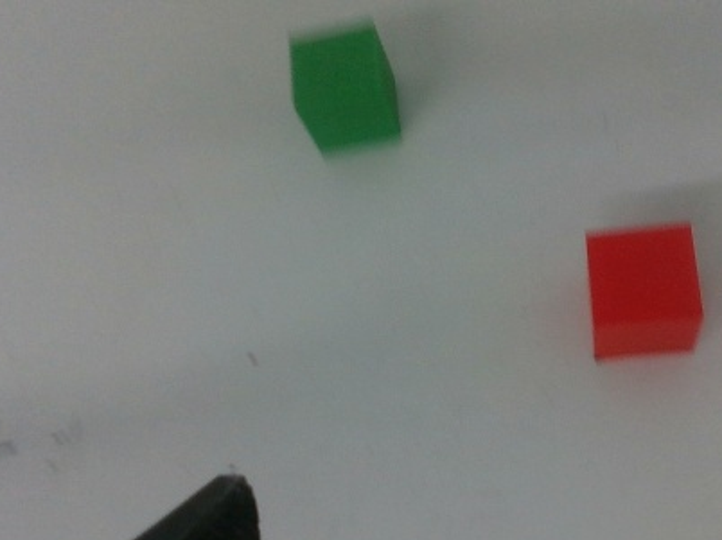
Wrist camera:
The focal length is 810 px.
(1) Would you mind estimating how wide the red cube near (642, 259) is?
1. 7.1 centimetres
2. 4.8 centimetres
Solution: 2. 4.8 centimetres
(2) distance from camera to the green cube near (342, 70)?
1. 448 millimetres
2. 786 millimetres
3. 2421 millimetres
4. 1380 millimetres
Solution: 1. 448 millimetres
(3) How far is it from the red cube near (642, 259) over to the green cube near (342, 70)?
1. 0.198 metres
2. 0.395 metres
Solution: 1. 0.198 metres
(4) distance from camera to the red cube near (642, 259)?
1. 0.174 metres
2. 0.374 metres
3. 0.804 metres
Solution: 2. 0.374 metres
